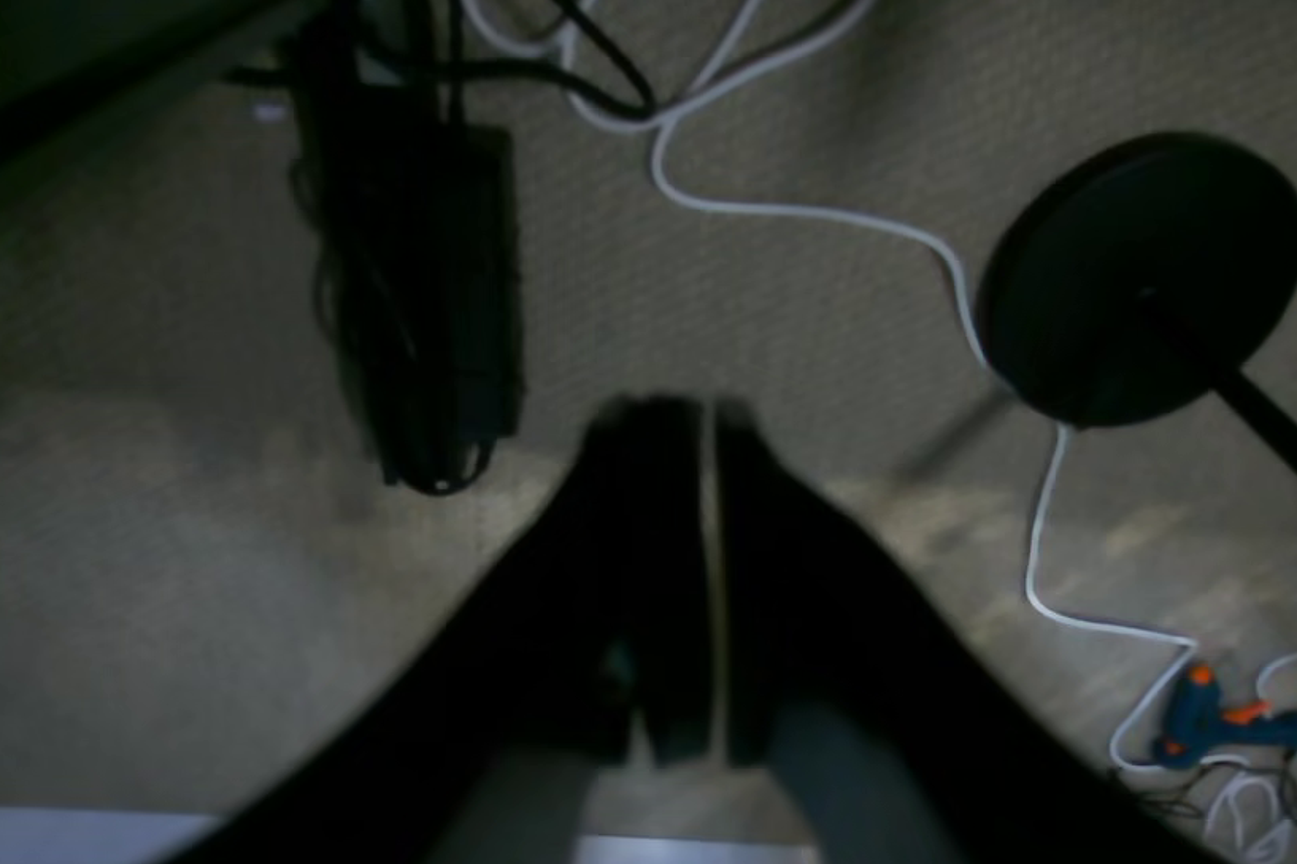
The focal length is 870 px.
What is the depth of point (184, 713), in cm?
89.8
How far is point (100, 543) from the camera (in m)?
0.75
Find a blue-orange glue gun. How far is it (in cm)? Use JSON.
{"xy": [1204, 728], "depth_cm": 94.1}
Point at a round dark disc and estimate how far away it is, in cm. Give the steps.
Location: (1169, 223)
Opposite edges: (1064, 178), (1201, 350)
Size in pixels = √((1201 − 1064)² + (350 − 178)²) = 220 px
Real size ≈ 14.4 cm
Distance = focal length × real size / size in pixels = 870 × 14.4 / 220 = 56.9 cm
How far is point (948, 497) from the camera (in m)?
0.74
